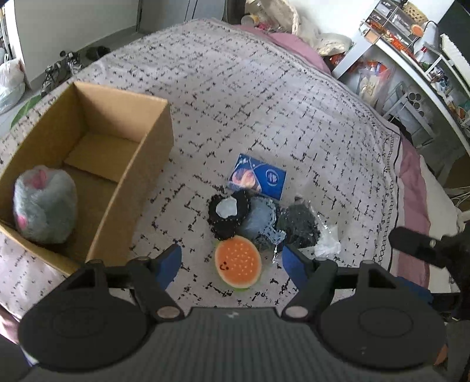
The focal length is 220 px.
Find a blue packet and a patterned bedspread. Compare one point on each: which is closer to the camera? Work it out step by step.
Blue packet: at (253, 174), depth ≈ 28.6 cm
Patterned bedspread: at (237, 93), depth ≈ 39.5 cm
Depths: 28.6 < 39.5
Closer: blue packet
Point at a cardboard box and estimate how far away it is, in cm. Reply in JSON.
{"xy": [111, 138], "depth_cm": 27.8}
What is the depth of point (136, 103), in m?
0.221
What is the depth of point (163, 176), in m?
0.284
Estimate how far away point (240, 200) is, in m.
0.253
